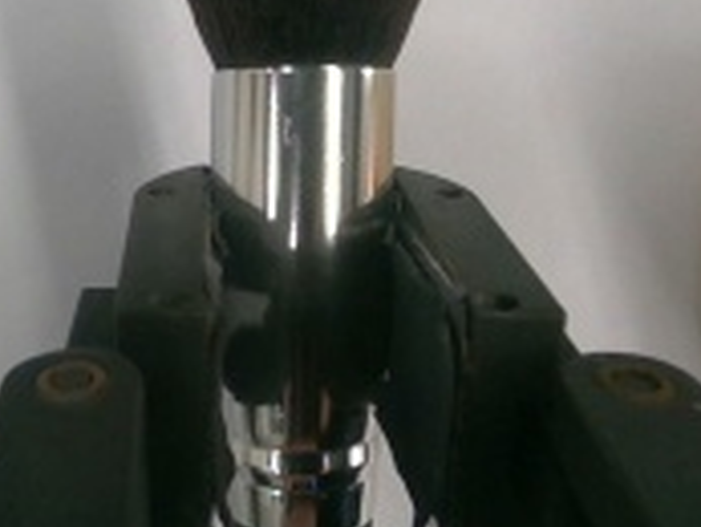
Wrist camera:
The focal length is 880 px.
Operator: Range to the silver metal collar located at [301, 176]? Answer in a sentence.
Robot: In camera coordinates, the silver metal collar located at [301, 176] has a depth of 0.090 meters.
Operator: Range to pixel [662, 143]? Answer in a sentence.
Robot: Seen from the camera, pixel [662, 143] lies at a depth of 0.198 meters.
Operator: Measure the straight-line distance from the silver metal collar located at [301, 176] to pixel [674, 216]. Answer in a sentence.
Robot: Measured point to point, the silver metal collar located at [301, 176] and pixel [674, 216] are 0.130 meters apart.
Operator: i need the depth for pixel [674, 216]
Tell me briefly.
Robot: Along the camera's viewing axis, pixel [674, 216] is 0.197 meters out.
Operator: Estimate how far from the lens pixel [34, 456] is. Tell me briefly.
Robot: The distance between the lens and pixel [34, 456] is 0.061 meters.
